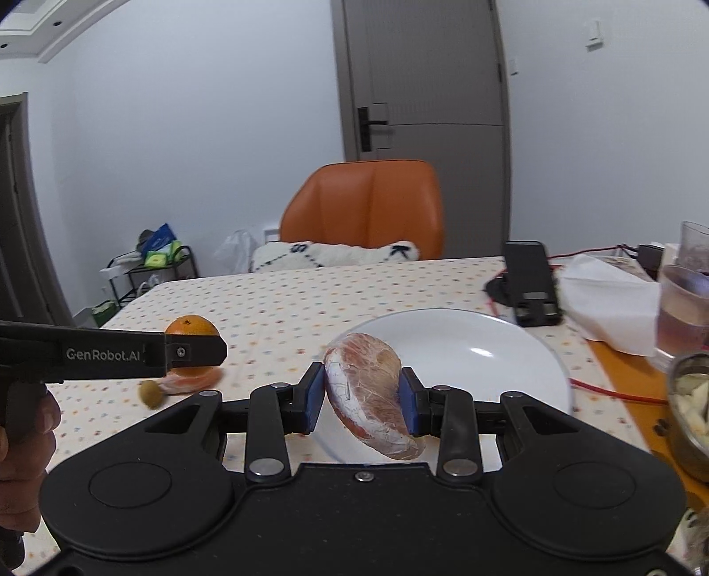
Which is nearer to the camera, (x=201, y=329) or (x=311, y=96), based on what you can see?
(x=201, y=329)

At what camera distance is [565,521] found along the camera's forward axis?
3.7 centimetres

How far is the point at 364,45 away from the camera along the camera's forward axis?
1341 mm

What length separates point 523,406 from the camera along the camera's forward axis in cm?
8.2

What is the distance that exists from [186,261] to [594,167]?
2102 millimetres

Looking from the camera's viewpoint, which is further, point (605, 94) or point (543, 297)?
point (605, 94)

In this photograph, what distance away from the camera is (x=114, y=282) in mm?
1803

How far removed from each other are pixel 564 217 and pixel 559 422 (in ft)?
4.315

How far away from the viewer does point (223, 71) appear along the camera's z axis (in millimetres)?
1406

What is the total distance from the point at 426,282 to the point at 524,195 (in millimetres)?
1297

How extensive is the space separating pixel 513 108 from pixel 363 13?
926mm

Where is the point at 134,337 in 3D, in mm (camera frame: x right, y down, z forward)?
(-95, 18, 111)

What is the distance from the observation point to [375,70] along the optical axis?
1403mm

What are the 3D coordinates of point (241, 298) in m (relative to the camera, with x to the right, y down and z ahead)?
(-0.194, 0.007, 0.496)

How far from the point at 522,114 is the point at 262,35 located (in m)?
1.416

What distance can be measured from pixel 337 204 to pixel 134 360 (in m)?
0.829

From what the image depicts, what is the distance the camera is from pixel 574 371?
0.878 ft

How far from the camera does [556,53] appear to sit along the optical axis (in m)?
0.852

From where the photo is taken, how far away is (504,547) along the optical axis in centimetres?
3.5

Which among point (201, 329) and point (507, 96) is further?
point (507, 96)

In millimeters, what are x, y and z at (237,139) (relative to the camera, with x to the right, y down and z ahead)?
(-702, -847, 1583)

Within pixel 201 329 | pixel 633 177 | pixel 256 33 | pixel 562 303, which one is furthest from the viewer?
pixel 256 33

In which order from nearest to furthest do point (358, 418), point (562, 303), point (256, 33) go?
point (358, 418) < point (562, 303) < point (256, 33)
